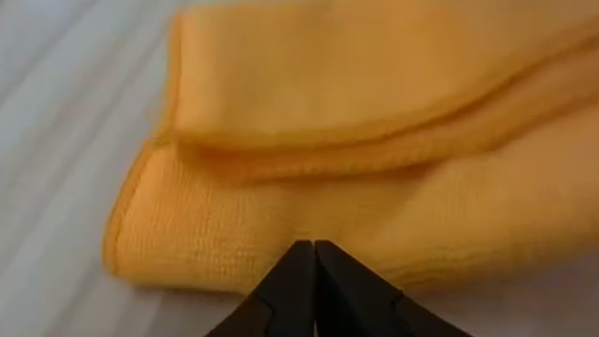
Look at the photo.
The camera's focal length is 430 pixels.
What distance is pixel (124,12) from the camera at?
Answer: Approximately 8.4 in.
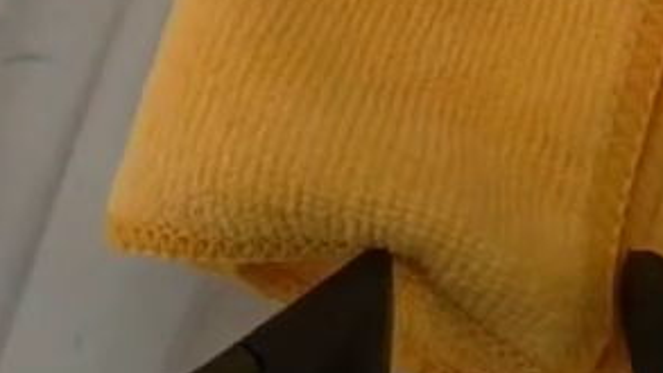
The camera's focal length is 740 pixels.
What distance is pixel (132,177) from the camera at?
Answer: Approximately 4.5 in.
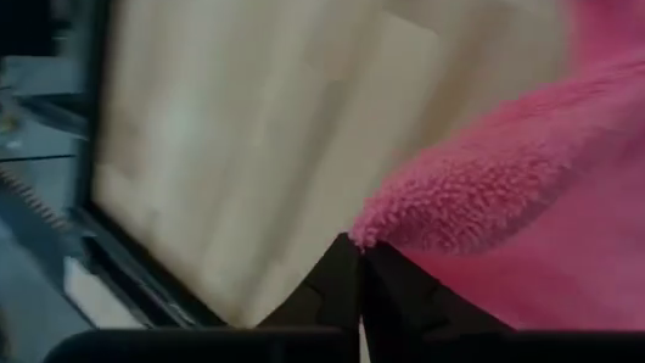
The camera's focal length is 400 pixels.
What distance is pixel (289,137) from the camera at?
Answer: Approximately 11.4 in.
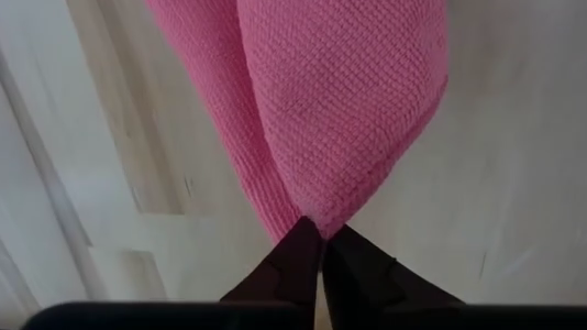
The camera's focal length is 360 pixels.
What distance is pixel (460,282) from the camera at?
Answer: Approximately 7.0 in.
